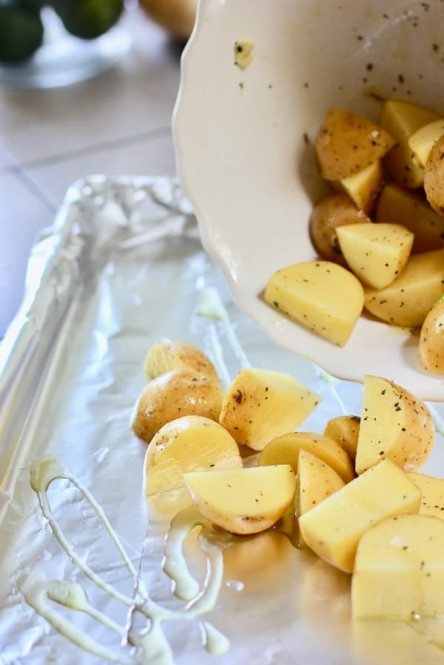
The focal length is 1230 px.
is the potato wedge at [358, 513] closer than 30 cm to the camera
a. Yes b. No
b. No
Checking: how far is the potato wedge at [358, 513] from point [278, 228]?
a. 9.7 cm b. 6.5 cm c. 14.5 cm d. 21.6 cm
c. 14.5 cm
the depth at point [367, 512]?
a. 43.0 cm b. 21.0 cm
a. 43.0 cm
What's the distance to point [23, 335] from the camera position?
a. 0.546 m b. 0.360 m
a. 0.546 m
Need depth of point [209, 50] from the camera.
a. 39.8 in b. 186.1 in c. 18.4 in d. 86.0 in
c. 18.4 in
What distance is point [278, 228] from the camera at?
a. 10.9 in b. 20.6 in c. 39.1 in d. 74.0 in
b. 20.6 in
